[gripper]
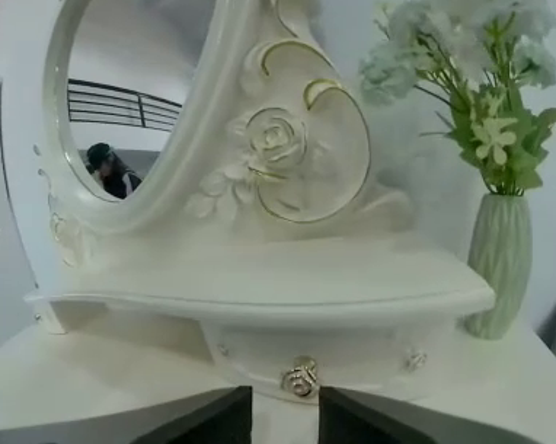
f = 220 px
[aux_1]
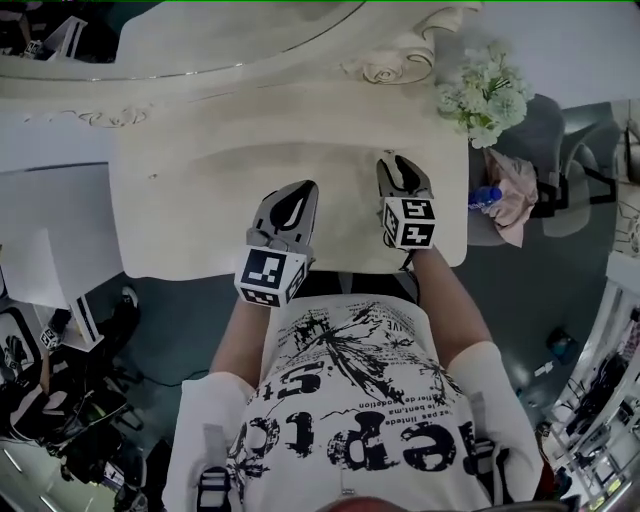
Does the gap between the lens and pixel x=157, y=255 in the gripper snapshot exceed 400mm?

No

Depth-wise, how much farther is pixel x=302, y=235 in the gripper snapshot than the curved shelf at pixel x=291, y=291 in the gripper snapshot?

113mm

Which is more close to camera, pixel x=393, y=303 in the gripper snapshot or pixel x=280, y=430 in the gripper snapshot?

Pixel x=393, y=303 in the gripper snapshot

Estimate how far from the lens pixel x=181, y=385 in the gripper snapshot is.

160mm

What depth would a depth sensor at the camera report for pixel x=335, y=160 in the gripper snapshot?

195mm

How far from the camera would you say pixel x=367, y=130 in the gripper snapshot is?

182mm

